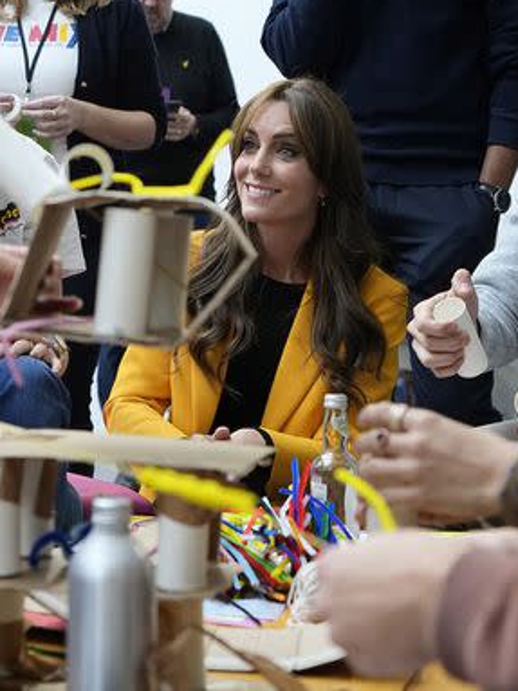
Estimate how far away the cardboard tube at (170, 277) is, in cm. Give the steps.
Opposite edges: (173, 212), (166, 342)
Physical span ≈ 11.9 cm
Apparent span = √((173 - 166)² + (342 - 212)²) = 130 px
Focal length ≈ 2430 px
Distance = focal length · physical span / apparent span = 2430 · 11.9 / 130 = 222.4 cm
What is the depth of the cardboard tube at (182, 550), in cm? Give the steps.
Opposite edges: (184, 500), (177, 594)
Physical span ≈ 8.3 cm
Apparent span = √((184 - 177)² + (594 - 500)²) = 94 px
Distance = focal length · physical span / apparent span = 2430 · 8.3 / 94 = 214.6 cm
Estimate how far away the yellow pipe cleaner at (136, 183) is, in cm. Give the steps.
Opposite edges: (72, 156), (233, 136)
Physical span ≈ 14.7 cm
Apparent span = √((233 - 72)² + (156 - 136)²) = 162 px
Distance = focal length · physical span / apparent span = 2430 · 14.7 / 162 = 220.5 cm
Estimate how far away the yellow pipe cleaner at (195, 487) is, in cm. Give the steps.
Opposite edges: (134, 474), (256, 504)
Physical span ≈ 10.7 cm
Apparent span = √((256 - 134)² + (504 - 474)²) = 126 px
Distance = focal length · physical span / apparent span = 2430 · 10.7 / 126 = 206.4 cm
